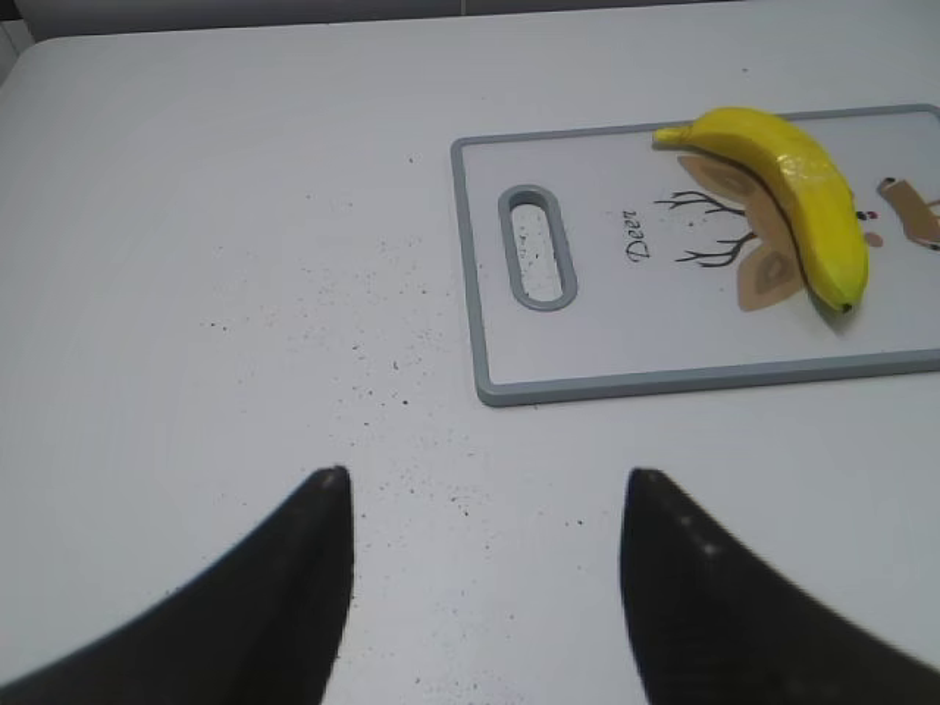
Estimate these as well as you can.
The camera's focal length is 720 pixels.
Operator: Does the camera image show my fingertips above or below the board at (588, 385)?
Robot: Below
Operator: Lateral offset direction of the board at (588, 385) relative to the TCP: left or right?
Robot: Right
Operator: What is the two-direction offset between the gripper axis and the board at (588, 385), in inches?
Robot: Right: 2.3in, down: 3.7in
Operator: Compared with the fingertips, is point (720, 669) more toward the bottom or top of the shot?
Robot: Bottom
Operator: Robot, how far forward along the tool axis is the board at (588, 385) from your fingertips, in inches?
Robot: 10.1in
